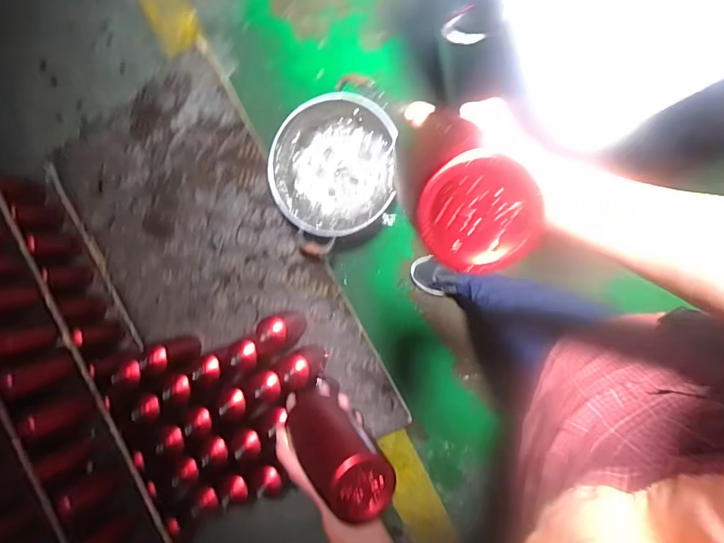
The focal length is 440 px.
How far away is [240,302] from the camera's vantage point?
1.215m

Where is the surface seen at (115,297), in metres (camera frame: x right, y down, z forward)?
(-0.696, 0.074, 1.253)

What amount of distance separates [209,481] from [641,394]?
0.989 m

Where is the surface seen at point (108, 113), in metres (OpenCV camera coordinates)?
(-0.743, -0.464, 1.301)

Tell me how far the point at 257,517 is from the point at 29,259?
0.863 m

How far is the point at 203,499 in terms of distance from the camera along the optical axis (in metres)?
1.069

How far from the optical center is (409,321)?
4.085 feet

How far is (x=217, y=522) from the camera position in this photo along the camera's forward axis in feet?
3.627

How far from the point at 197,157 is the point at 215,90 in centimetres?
20.0

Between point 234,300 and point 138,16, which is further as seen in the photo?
point 138,16

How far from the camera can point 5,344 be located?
92.0 centimetres

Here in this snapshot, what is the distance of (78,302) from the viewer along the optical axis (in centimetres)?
116.8

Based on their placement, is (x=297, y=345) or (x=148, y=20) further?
(x=148, y=20)

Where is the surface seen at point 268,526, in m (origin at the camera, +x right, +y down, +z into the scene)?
(-0.247, 0.674, 1.173)

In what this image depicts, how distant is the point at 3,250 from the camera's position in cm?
101.5

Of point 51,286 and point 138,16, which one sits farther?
point 138,16

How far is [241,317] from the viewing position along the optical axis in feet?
3.993

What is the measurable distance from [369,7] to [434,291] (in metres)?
0.813

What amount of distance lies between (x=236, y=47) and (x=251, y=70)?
73 millimetres

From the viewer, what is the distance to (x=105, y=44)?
1341 mm

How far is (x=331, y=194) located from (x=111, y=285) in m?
0.685
